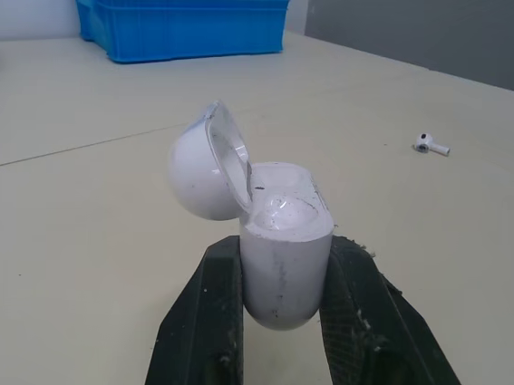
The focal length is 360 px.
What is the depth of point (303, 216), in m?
0.077
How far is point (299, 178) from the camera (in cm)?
9.2
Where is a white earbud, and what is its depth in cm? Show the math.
Position in the image: (424, 144)
Opposite edges: (416, 140), (449, 151)
Apparent span = √((449 - 416)² + (151 - 140)²) = 35 px
True span ≈ 3.2 cm
Depth = focal length · true span / apparent span = 360 · 3.2 / 35 = 32.9 cm
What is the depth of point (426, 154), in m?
0.328
